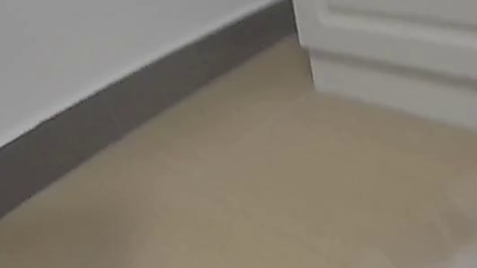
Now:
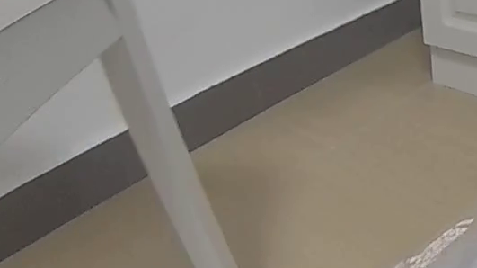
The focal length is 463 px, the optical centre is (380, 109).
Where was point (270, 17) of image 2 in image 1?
[122, 28]
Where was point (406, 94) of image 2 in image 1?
[284, 105]
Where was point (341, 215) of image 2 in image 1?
[205, 259]
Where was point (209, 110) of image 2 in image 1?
[55, 141]
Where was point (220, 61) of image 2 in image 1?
[64, 83]
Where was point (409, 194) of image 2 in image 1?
[284, 226]
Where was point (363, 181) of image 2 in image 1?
[231, 214]
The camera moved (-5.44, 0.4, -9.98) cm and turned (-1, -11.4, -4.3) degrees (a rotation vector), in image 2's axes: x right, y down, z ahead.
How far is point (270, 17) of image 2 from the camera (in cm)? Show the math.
In image 1: (122, 28)
Lens distortion: too large to triangulate
Depth ≈ 82.8 cm
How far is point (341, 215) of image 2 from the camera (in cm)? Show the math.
In image 1: (205, 259)
Lens distortion: too large to triangulate
Depth ≈ 61.1 cm
